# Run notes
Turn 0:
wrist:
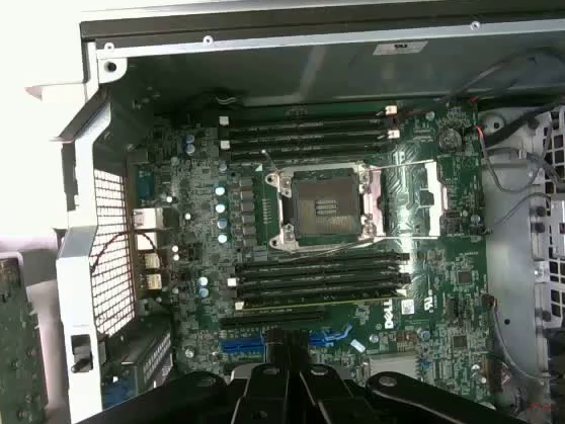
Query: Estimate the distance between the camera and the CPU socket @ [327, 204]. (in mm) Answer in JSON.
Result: {"result_mm": 354}
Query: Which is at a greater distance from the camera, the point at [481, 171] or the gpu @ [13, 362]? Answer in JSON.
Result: {"result": "point at [481, 171]"}
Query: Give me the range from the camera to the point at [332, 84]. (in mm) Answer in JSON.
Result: {"result_mm": 315}
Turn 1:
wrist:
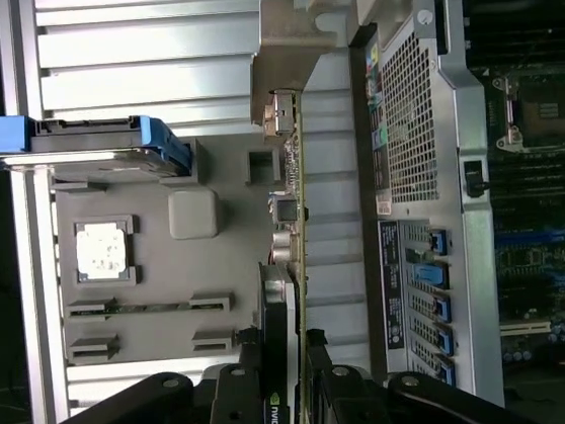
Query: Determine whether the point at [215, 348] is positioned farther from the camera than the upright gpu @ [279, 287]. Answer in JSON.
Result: {"result": true}
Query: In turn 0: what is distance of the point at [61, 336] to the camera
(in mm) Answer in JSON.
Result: {"result_mm": 357}
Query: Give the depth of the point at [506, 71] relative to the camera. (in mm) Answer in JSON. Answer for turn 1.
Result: {"result_mm": 376}
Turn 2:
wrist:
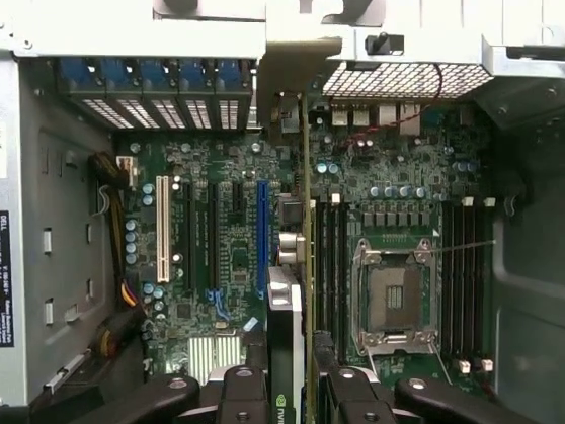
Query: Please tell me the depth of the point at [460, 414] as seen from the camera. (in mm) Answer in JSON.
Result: {"result_mm": 88}
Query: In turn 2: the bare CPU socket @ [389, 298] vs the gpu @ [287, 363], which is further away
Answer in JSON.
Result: {"result": "bare CPU socket"}
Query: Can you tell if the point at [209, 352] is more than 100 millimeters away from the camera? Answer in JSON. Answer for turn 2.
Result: {"result": true}
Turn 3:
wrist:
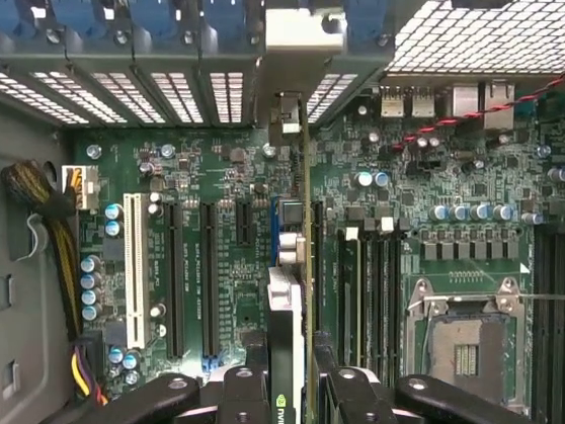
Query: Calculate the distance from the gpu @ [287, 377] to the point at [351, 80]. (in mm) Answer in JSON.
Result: {"result_mm": 109}
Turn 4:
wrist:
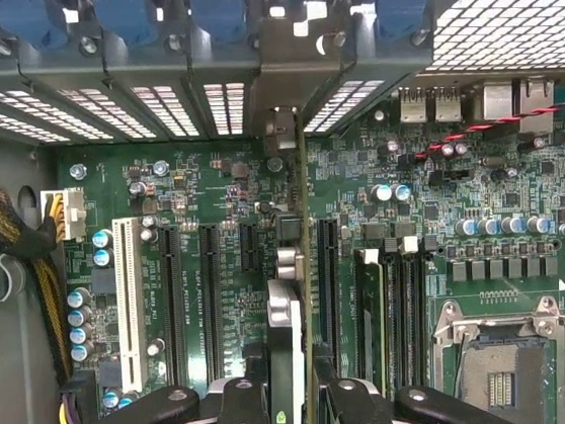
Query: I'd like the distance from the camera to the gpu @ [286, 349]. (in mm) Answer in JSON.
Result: {"result_mm": 131}
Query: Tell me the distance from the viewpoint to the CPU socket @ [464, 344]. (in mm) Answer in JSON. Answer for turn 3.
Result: {"result_mm": 247}
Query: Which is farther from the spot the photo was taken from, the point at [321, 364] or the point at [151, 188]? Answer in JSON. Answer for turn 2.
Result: {"result": "point at [151, 188]"}
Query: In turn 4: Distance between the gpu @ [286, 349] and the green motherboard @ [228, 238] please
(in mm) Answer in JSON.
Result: {"result_mm": 88}
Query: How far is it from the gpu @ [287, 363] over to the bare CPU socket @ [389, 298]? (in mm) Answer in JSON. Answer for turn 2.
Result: {"result_mm": 243}
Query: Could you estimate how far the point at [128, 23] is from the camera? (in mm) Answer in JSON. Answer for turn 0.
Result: {"result_mm": 197}
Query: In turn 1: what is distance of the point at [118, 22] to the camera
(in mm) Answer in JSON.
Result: {"result_mm": 377}
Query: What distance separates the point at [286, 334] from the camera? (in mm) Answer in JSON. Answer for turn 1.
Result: {"result_mm": 138}
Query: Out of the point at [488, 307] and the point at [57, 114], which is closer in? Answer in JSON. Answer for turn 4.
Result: {"result": "point at [57, 114]"}
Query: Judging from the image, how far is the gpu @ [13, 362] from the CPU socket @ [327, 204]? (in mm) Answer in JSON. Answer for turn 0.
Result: {"result_mm": 284}
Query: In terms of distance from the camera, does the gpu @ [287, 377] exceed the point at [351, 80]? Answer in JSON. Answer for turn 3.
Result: {"result": false}
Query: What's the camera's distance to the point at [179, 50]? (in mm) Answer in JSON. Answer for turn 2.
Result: {"result_mm": 185}
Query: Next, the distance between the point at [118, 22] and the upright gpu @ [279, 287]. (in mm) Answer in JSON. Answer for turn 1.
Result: {"result_mm": 351}
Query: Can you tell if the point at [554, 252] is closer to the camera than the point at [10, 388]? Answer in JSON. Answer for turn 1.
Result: {"result": true}
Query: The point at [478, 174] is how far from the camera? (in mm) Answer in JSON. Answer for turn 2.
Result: {"result_mm": 363}
